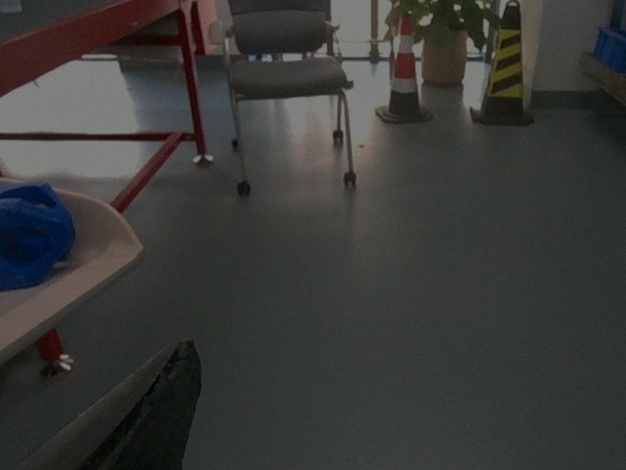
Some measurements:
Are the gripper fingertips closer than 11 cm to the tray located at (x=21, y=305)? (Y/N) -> N.
